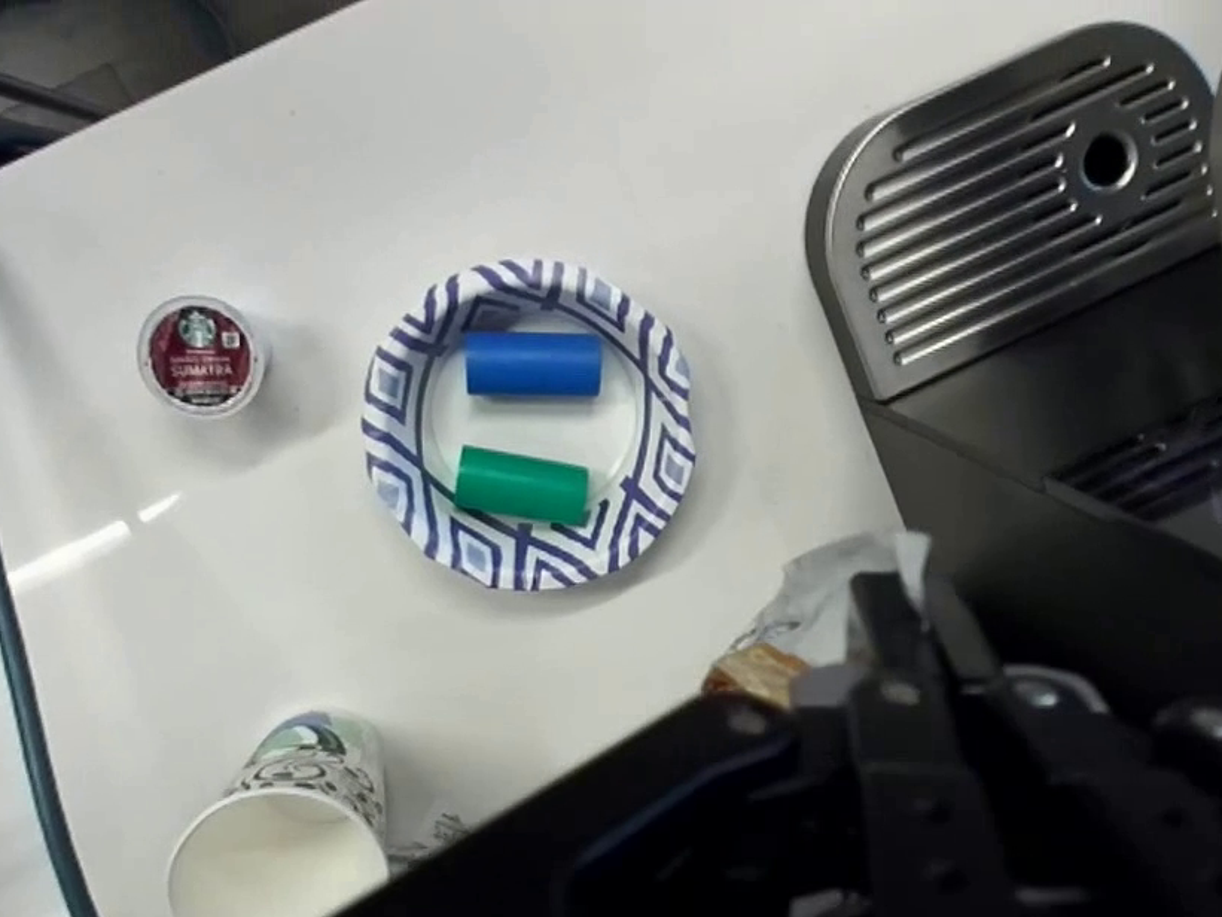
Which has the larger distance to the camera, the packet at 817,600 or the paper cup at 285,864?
the paper cup
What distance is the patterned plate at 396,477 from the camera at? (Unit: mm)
approx. 491 millimetres
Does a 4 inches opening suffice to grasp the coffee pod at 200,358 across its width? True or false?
true
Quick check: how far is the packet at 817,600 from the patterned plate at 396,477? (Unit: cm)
approx. 35.7 centimetres
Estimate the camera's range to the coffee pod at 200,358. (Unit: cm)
approx. 45.3 centimetres
